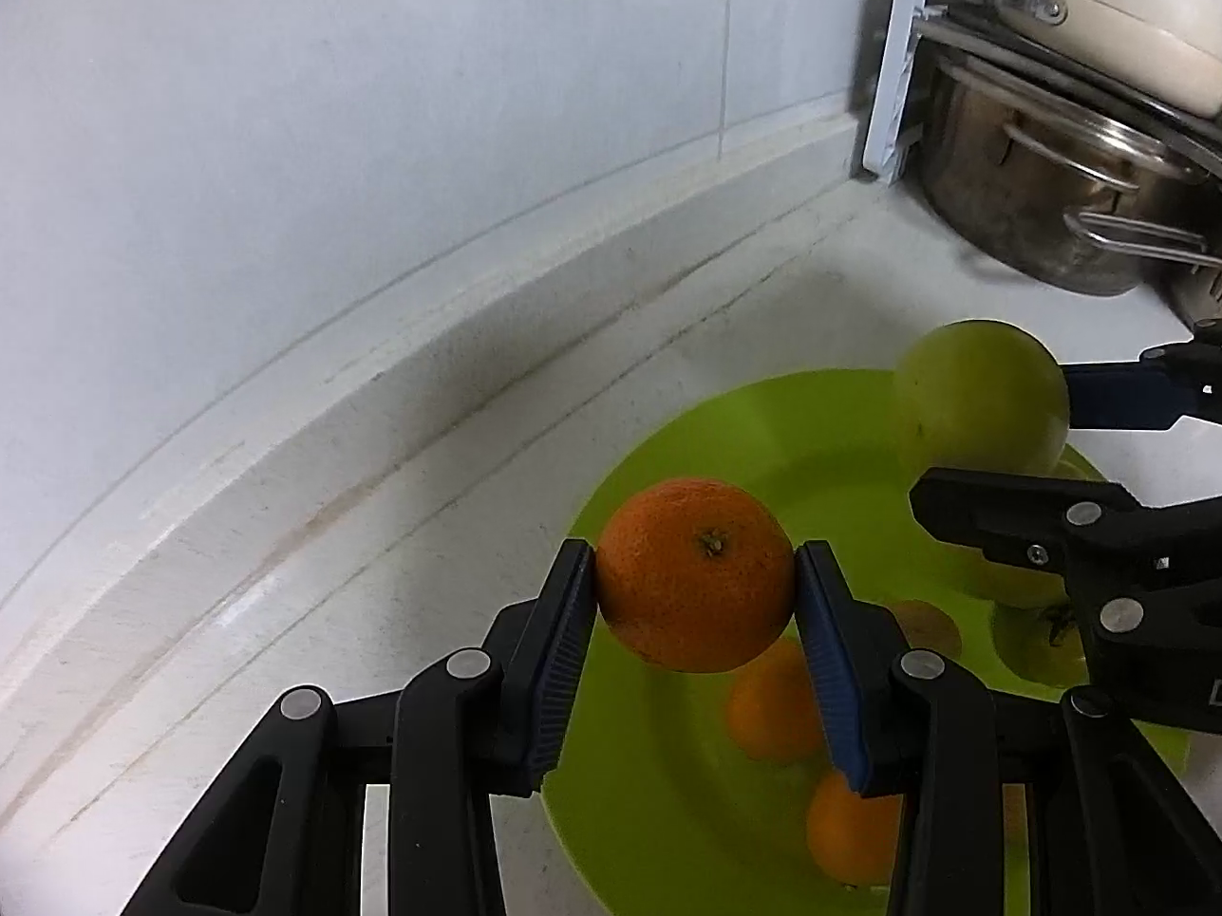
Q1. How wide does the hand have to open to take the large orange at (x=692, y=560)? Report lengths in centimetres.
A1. 3.8 cm

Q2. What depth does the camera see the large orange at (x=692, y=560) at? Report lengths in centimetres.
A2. 10.3 cm

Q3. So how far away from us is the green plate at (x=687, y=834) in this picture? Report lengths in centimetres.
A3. 12.0 cm

